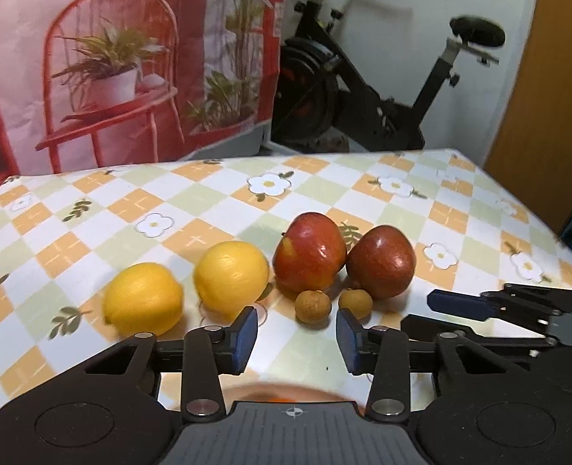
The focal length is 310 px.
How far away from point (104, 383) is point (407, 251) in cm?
23.8

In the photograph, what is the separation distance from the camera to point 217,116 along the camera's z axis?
1050mm

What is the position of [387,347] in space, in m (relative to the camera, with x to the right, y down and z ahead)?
(0.033, 0.037, 0.094)

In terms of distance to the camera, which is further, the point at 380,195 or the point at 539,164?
the point at 539,164

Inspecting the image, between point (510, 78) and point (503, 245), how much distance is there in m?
1.096

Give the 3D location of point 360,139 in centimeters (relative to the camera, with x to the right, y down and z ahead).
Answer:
(31.4, -39.4, 126.6)

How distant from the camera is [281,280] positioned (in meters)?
0.261

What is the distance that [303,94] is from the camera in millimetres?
1251

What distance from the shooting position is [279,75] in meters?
1.265

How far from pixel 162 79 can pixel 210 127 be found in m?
0.289

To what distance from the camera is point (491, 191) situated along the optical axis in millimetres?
454

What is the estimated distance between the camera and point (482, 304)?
7.77 inches

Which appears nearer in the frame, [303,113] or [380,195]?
[380,195]

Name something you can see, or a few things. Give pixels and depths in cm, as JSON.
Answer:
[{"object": "exercise bike", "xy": [364, 117], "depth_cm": 118.0}]

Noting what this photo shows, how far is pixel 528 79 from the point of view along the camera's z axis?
0.545m

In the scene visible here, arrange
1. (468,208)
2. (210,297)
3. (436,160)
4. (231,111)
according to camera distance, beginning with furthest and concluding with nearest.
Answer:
(231,111)
(436,160)
(468,208)
(210,297)

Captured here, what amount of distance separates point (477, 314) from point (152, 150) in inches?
36.46

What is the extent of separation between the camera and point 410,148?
1.152 m
